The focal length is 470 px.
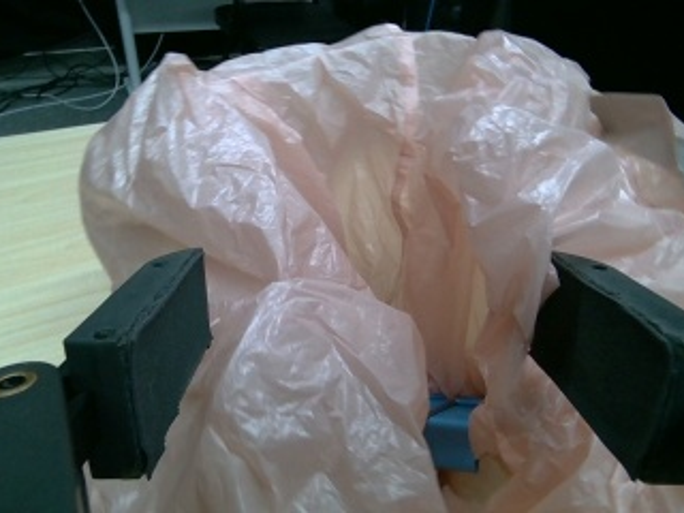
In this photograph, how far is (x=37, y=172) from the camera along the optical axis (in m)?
0.372

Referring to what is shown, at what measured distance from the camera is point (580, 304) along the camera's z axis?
8.6 cm

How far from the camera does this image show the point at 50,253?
0.306 m

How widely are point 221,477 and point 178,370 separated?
0.068ft

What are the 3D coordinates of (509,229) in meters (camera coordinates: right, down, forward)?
(0.034, -0.005, 0.094)

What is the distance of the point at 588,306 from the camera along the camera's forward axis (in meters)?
0.084

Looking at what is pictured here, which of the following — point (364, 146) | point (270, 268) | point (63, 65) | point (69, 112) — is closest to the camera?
point (270, 268)

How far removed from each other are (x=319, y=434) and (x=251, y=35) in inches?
57.86

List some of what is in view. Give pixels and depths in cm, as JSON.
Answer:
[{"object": "pink bag", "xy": [338, 182], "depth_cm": 18.5}]

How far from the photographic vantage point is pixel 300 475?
8.1 cm

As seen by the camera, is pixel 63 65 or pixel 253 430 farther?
pixel 63 65

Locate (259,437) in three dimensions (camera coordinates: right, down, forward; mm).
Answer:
(-15, 32, 83)

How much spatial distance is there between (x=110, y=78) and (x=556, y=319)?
90.20 inches

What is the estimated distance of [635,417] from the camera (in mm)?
73

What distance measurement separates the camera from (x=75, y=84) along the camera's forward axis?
6.256 ft

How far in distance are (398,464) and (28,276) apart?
0.962ft

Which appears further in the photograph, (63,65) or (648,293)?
(63,65)

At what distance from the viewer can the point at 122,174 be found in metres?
0.122
